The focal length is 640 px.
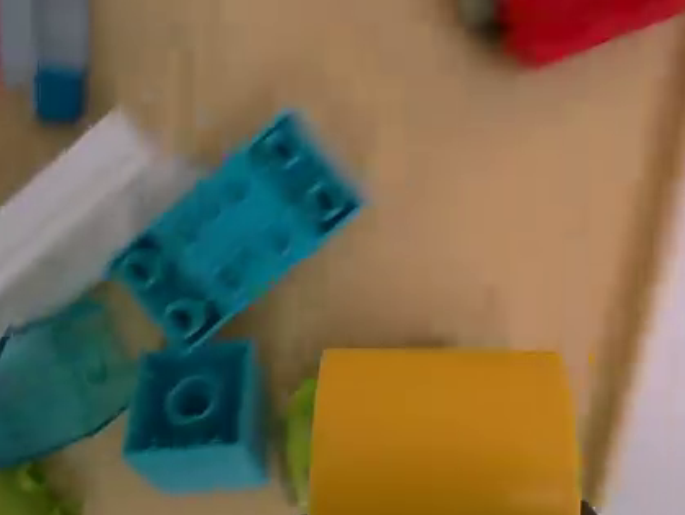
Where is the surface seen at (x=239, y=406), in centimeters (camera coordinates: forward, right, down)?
(17.2, -2.7, 4.0)

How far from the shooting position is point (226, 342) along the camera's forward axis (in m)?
0.181

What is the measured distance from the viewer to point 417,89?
18.6 cm

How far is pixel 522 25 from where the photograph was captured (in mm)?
158

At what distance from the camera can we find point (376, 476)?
0.074m

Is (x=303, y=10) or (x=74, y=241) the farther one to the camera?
(x=303, y=10)

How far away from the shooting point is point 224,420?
0.170 meters

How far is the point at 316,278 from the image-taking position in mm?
193

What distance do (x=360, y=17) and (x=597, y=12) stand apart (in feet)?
0.211

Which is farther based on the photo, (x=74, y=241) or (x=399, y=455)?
(x=74, y=241)

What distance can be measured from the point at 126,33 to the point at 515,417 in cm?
16.2

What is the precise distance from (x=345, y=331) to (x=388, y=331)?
1.3 centimetres

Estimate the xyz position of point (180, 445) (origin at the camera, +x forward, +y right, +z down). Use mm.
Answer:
(167, -41, 49)

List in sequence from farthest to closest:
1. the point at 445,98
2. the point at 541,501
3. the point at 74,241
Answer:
the point at 445,98 → the point at 74,241 → the point at 541,501

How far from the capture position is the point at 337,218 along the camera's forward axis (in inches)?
6.75

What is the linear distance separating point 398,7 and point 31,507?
0.577 feet

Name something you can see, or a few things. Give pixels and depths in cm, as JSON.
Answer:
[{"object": "studded block", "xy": [443, 450], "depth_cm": 7.4}]

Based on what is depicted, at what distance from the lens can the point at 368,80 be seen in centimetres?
18.7
